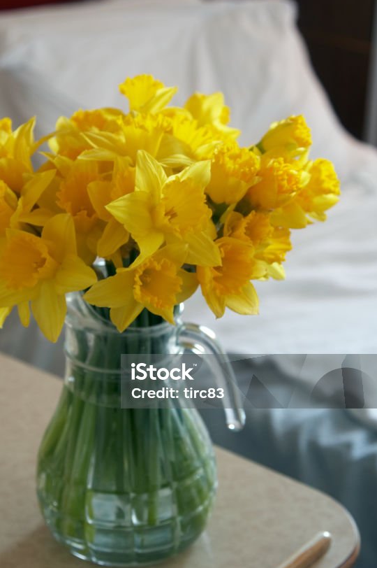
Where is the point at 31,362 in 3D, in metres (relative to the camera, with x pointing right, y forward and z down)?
(-0.26, 1.53, 0.13)

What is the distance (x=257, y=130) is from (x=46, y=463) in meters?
1.19

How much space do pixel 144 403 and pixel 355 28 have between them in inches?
85.2

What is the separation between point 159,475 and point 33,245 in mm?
228

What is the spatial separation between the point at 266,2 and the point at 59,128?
136 centimetres

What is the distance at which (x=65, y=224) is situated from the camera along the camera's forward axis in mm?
653

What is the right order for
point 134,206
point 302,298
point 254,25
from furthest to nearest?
point 254,25
point 302,298
point 134,206

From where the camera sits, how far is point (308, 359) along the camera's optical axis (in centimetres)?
136

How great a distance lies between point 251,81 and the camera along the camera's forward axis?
189 cm

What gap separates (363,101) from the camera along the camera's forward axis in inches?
108

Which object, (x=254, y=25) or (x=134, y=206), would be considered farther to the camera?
(x=254, y=25)

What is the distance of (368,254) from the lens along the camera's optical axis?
1705 mm

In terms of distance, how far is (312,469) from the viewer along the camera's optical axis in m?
1.21

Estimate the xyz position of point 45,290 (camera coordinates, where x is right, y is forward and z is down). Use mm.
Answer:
(-103, 661, 5)

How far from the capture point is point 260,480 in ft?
3.01

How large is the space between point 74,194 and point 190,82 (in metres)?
1.19

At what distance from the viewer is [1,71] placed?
158cm

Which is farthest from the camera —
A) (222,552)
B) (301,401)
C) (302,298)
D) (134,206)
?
(302,298)

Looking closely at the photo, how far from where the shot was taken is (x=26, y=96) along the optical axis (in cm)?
157

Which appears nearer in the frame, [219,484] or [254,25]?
[219,484]

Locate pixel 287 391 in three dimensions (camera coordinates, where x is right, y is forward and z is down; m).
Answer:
(0.14, 1.31, 0.15)

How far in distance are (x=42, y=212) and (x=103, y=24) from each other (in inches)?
45.6

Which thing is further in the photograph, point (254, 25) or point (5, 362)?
point (254, 25)
